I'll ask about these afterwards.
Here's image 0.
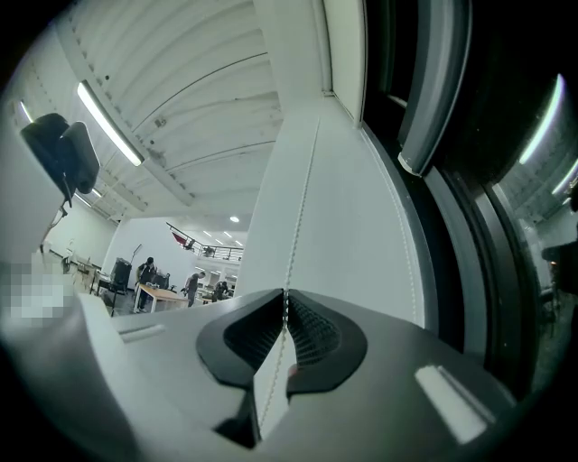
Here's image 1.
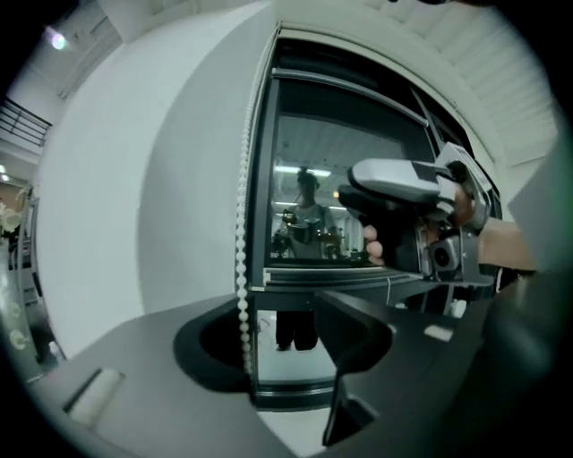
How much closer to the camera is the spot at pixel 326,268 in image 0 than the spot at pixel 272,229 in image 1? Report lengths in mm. 203 millimetres
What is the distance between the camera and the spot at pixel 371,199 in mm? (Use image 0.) 178 millimetres
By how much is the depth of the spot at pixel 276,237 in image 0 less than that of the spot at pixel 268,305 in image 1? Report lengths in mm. 128 millimetres
